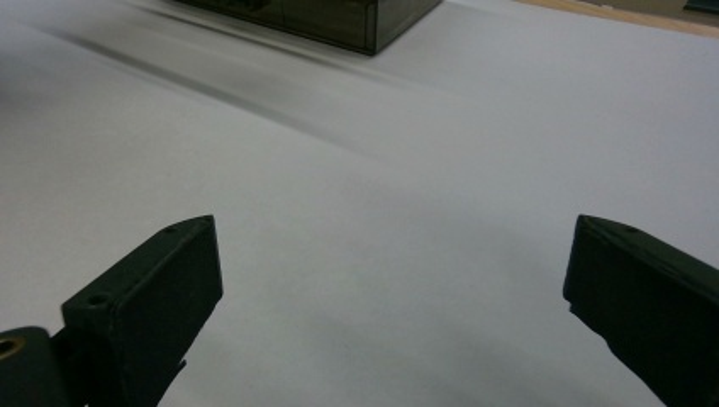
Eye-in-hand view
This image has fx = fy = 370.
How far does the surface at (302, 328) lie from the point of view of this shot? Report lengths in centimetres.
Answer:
About 12.6cm.
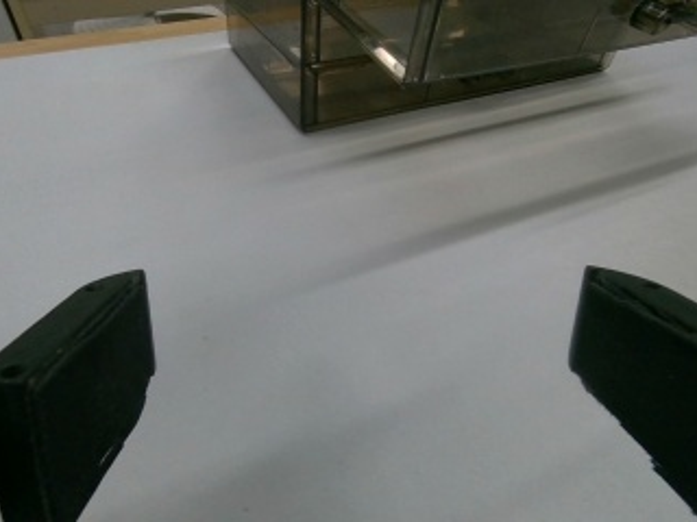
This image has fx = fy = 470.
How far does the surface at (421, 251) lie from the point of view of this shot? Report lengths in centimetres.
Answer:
About 20.1cm.
